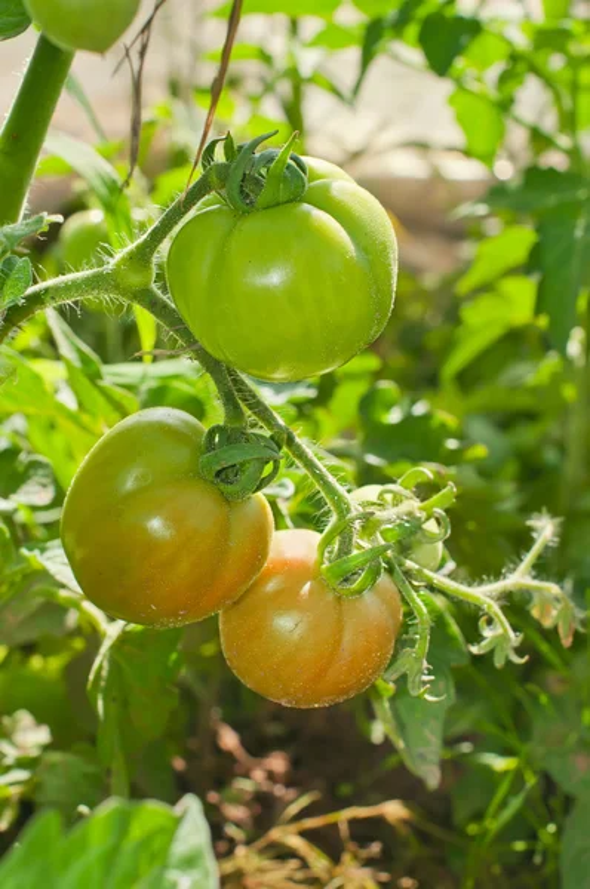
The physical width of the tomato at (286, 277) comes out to 64 mm.
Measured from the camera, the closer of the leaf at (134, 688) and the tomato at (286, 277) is the tomato.
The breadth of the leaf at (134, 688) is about 34 mm.
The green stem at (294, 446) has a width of 5 mm.
